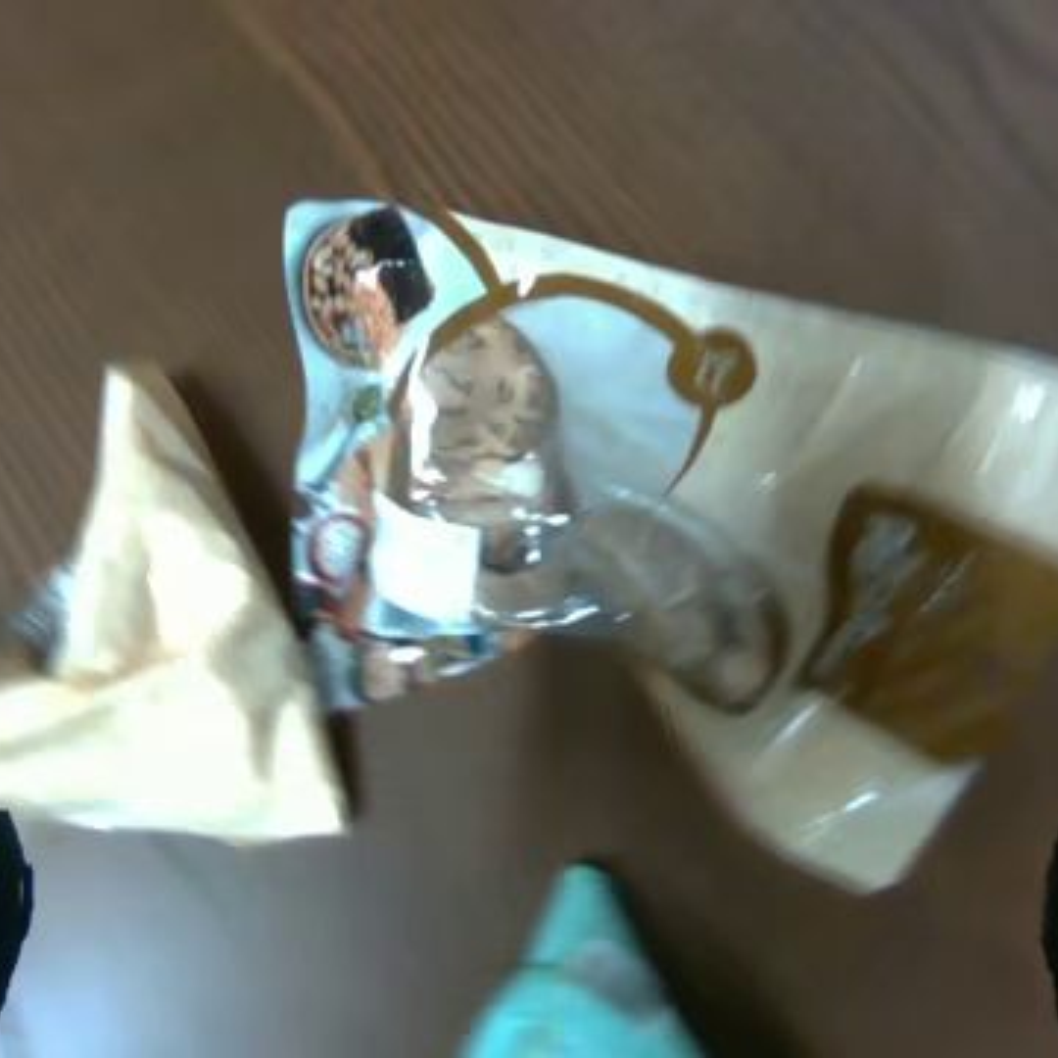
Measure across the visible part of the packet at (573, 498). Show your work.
True size ≈ 21.4 cm
Opposite edges: (306, 409), (1045, 656)
Apparent size = √((1045 - 306)² + (656 - 409)²) = 779 px
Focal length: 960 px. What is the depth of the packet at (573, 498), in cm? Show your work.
Depth = focal length × true size / apparent size = 960 × 21.4 / 779 = 26.4 cm
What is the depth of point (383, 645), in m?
0.302
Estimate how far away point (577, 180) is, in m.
0.365
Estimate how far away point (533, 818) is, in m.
0.298
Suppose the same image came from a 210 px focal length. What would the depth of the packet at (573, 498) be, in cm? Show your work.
Depth = focal length × true size / apparent size = 210 × 21.4 / 779 = 5.8 cm
